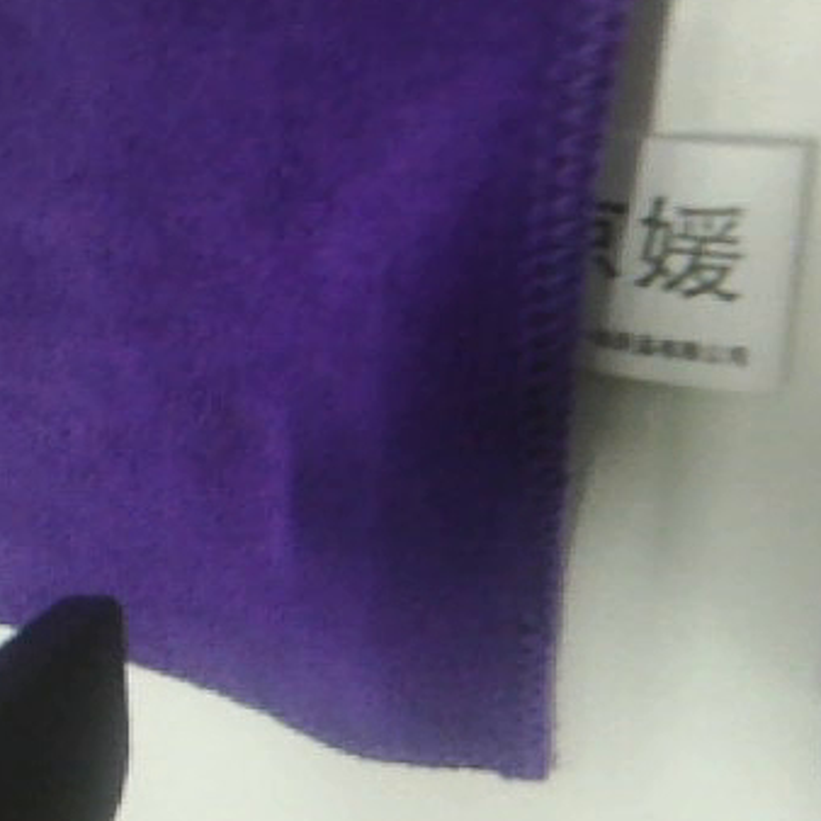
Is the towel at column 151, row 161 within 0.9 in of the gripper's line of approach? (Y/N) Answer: N
